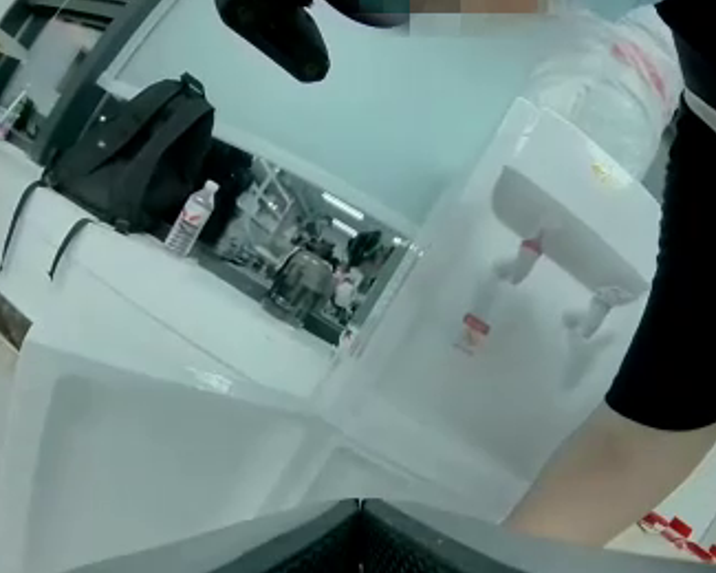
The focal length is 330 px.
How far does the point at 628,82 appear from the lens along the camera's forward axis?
0.41 metres

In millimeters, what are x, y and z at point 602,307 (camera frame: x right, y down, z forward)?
(321, 18, 381)

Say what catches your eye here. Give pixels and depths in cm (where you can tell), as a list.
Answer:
- water dispenser (578,223)
- black backpack (142,144): 82.3 cm
- red-marked tap (532,250): 38.0 cm
- white tabletop (95,254): 71.6 cm

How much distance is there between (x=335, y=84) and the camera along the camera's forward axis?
1.10 meters

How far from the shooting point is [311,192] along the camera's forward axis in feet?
3.82

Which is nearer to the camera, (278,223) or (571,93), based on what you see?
(571,93)

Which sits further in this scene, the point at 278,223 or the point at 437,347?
the point at 278,223

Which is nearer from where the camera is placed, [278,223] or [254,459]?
[254,459]

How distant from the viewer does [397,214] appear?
1.15 metres

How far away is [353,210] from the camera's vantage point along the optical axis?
1170 mm

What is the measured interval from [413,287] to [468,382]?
13.7 centimetres

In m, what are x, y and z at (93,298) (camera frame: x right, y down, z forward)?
(-0.656, 0.009, 0.707)

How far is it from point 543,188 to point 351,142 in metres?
0.87

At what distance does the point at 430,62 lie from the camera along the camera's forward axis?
43.81 inches

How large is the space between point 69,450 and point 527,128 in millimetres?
586

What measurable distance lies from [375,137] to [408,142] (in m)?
0.11

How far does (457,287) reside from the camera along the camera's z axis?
386 millimetres

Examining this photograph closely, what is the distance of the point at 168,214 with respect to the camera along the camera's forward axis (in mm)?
977
